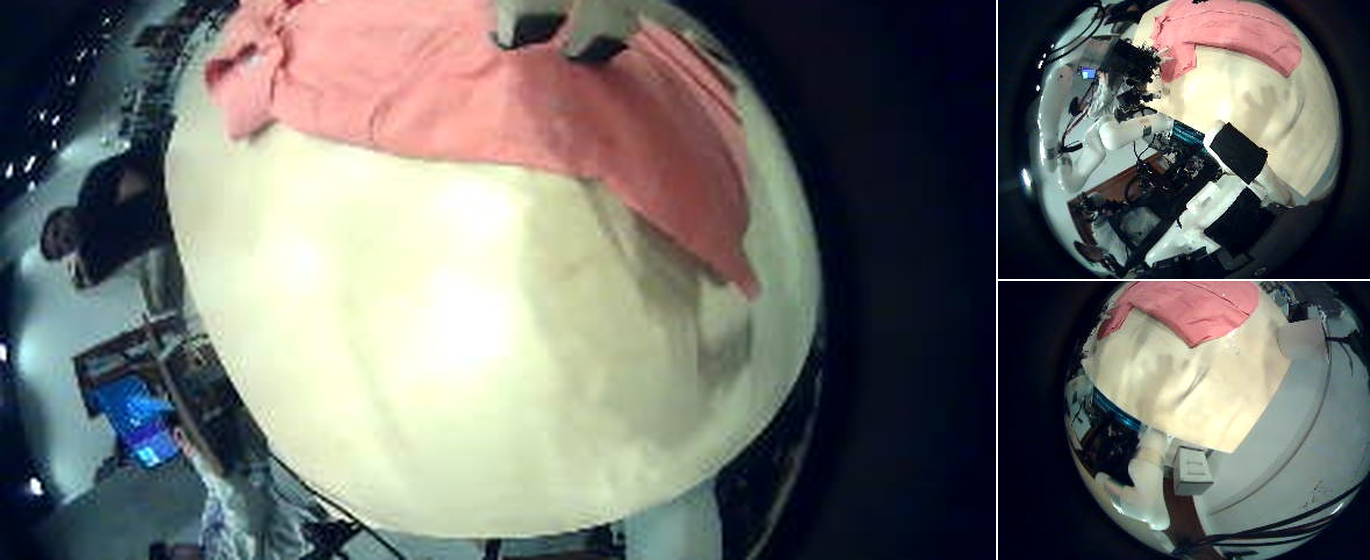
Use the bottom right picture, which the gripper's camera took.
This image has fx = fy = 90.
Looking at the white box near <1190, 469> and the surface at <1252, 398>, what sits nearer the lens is the surface at <1252, 398>.
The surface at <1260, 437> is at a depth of 76.3 cm.
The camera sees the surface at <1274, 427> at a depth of 69.6 cm.
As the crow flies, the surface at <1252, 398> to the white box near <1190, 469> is 103.8 cm.
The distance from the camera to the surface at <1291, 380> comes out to 71.5 cm.
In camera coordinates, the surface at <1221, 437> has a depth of 34.5 cm.
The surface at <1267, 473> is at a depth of 55.0 cm.
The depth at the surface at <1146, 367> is 18.0 cm.
